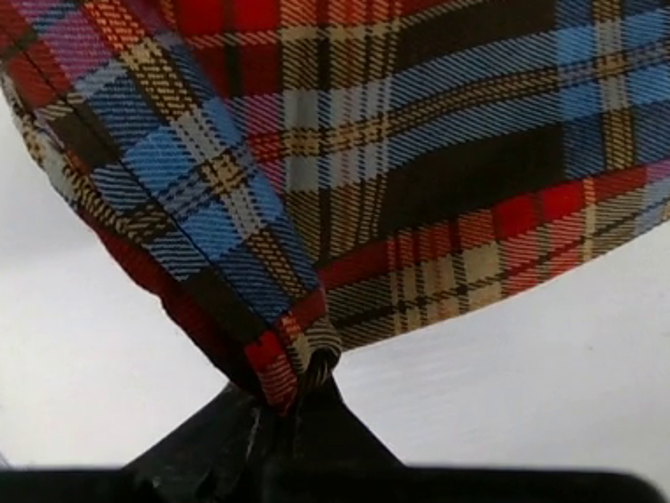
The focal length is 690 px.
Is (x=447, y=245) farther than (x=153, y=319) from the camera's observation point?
No

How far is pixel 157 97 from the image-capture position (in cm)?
11.3

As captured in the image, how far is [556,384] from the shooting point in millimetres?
222

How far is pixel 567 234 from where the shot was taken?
0.493ft

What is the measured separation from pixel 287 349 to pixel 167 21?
6.0 centimetres

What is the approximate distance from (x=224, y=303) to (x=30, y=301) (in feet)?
0.380

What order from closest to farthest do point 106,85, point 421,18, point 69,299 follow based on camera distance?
point 106,85, point 421,18, point 69,299

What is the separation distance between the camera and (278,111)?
13.7 cm

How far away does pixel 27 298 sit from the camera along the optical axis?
0.207 meters

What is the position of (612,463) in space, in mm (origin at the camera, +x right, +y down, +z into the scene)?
(97, 74, 239)

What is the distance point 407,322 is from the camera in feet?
0.498

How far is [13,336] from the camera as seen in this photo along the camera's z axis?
0.214 meters

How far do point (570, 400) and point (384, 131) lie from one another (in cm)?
12.8

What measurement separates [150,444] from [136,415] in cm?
1.3

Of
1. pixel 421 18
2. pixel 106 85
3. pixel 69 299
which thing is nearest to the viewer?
pixel 106 85

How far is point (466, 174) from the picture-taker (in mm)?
149

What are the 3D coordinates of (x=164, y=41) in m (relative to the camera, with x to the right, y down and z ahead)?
(-0.028, -0.035, 0.115)

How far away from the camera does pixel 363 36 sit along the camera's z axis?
0.456 ft

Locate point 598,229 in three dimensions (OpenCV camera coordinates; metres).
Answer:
(0.057, -0.005, 0.151)

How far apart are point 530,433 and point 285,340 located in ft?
0.463

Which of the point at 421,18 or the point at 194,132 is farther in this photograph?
the point at 421,18

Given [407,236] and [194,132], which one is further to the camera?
[407,236]
